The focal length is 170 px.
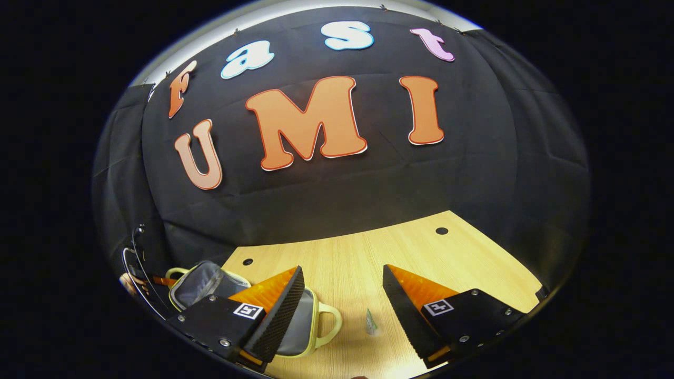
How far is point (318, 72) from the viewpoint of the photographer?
0.395m

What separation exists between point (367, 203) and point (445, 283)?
0.431 m

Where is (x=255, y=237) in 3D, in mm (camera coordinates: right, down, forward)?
(-379, 221, 697)

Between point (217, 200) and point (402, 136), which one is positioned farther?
point (217, 200)

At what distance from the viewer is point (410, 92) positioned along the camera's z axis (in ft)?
1.425

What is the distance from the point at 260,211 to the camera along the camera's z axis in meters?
0.629

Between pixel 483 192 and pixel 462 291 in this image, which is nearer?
pixel 462 291

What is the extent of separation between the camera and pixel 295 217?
2.142 ft

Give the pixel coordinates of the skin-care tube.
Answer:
[372, 322]

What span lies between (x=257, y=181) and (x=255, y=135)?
186 millimetres

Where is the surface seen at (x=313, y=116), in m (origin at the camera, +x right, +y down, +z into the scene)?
(-0.074, -0.272, 0.465)

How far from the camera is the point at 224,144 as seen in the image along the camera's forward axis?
47.8 cm

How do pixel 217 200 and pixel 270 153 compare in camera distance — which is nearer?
pixel 270 153

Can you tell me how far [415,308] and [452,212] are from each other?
2.580 feet

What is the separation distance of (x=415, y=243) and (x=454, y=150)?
44.9cm

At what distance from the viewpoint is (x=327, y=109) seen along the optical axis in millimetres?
458

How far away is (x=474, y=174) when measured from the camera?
1.970ft

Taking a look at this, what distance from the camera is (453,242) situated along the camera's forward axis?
49.5 cm

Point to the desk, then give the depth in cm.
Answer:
(368,258), 54.8 cm
